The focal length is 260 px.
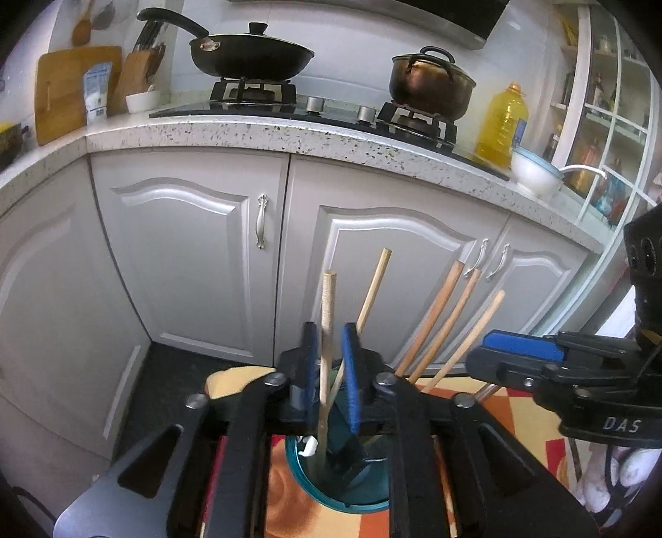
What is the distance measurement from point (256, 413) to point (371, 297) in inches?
4.29

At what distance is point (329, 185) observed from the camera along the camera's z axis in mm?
393

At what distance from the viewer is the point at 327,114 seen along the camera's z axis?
430 mm

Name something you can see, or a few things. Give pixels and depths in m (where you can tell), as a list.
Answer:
- teal glass holder (364, 503)
- pale wooden handle (328, 314): 0.118 m
- oil bottle (502, 124): 0.628 m
- black pan (253, 56)
- white bowl (534, 171): 0.378 m
- brown pot (430, 83): 0.428 m

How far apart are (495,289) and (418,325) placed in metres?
0.23

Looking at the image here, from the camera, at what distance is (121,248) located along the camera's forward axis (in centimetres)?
46.3

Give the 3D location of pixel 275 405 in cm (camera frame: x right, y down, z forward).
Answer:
(-1.6, 4.2, 7.1)

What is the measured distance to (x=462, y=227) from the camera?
0.44 m

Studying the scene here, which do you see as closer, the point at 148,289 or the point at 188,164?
the point at 188,164

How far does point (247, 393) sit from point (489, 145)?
1022 mm

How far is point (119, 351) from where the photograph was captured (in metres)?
0.52

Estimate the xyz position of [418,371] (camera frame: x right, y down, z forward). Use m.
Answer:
(0.069, 0.077, 0.175)

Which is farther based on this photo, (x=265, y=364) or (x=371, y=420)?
(x=265, y=364)

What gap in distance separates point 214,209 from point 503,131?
0.93m

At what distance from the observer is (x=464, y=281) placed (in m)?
0.53

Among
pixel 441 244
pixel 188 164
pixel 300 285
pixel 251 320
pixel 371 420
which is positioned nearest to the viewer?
pixel 371 420

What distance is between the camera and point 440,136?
599mm

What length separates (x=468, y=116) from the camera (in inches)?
28.89
